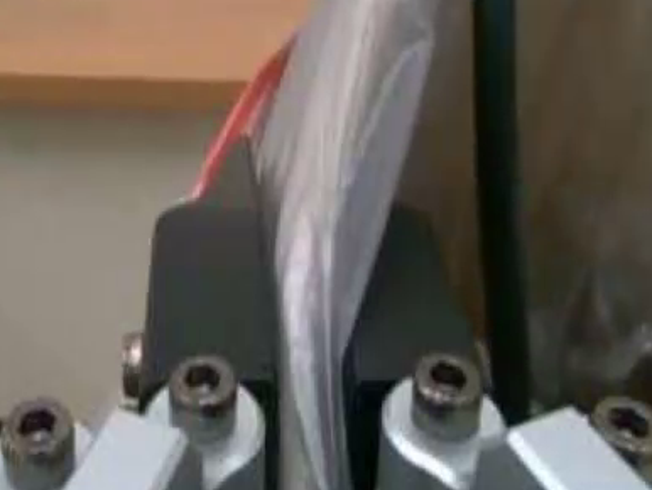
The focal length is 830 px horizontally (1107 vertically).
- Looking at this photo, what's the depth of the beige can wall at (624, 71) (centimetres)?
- Approximately 17.0 cm
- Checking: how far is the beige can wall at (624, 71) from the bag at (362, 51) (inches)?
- Approximately 3.1 in
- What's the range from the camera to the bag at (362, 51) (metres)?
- Approximately 0.112 m
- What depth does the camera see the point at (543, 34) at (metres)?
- Approximately 0.166 m
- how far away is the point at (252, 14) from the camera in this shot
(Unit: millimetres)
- Approximately 552 mm
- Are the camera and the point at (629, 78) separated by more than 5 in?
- Yes
